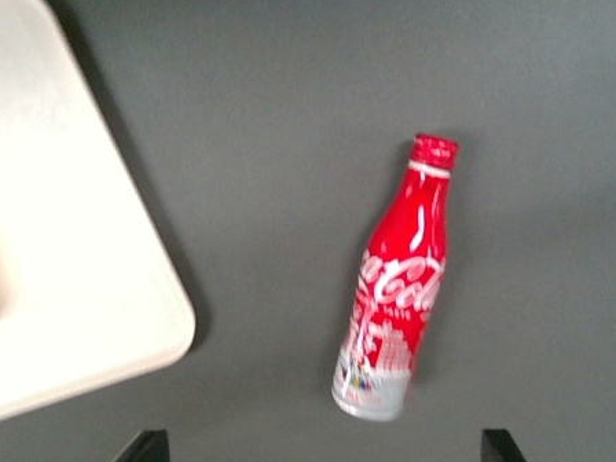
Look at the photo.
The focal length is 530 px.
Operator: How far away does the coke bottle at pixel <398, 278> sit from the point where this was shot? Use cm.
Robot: Approximately 31.8 centimetres.
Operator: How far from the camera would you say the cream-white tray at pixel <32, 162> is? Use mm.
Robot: Its depth is about 347 millimetres.
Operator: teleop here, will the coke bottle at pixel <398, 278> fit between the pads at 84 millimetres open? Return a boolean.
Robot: true
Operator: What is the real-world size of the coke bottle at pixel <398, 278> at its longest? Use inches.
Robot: around 7.4 inches
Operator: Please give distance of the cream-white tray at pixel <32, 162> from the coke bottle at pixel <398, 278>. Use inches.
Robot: Best guess: 9.9 inches.
